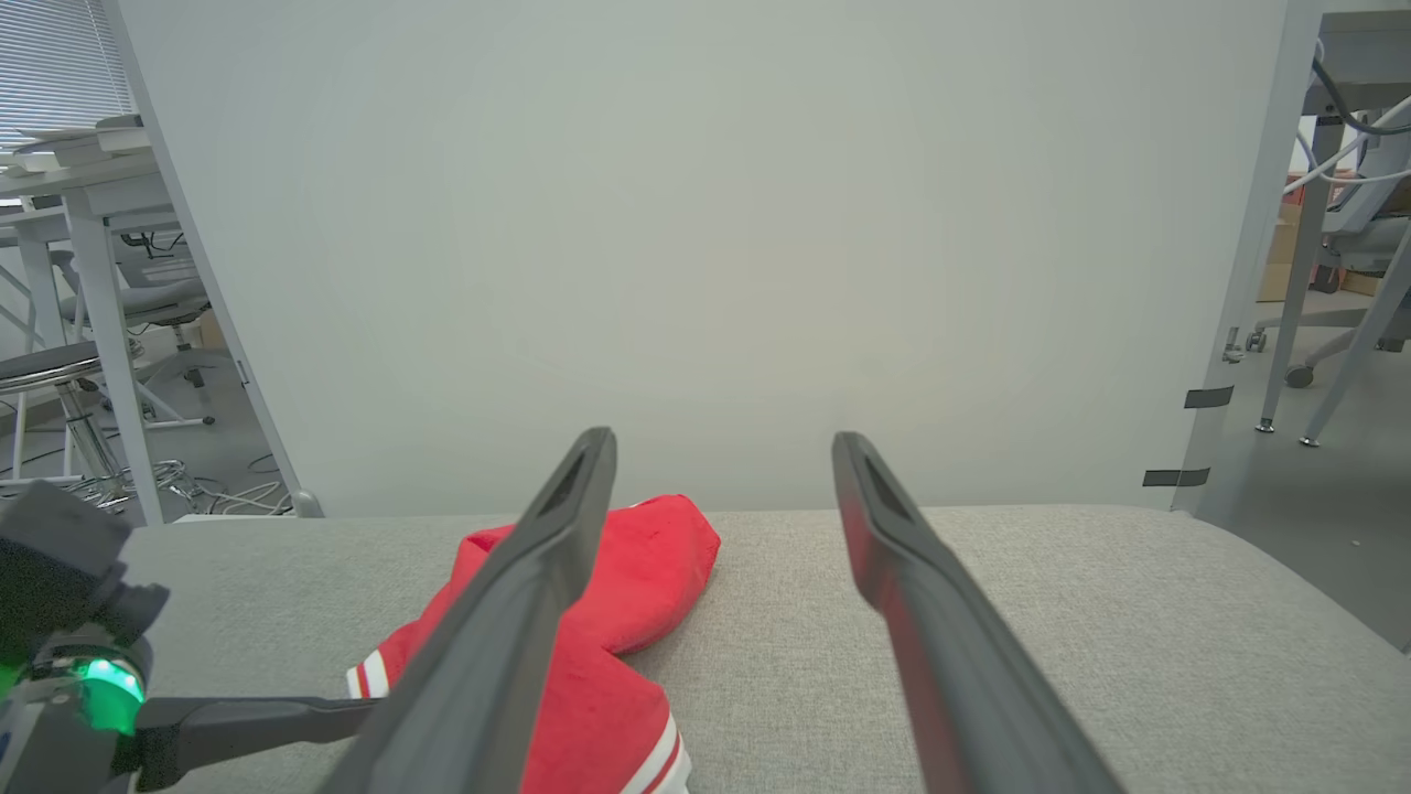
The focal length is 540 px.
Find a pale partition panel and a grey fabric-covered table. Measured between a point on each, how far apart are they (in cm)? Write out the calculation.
Pale partition panel: at (706, 255), depth ~ 57.0 cm
Grey fabric-covered table: at (1048, 572), depth ~ 34.8 cm
Difference in the image plane ~ 34.6 cm
Depth difference = 57.0 - 34.8 = 22.2 cm
Total distance = sqrt(difference in the image plane**2 + depth difference**2) = sqrt(34.6**2 + 22.2**2) = 41.1 cm
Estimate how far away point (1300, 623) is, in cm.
29.5
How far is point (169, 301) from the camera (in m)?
2.043
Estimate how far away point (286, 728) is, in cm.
19.4
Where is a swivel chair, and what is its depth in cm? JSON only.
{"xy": [165, 298], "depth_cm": 203.0}
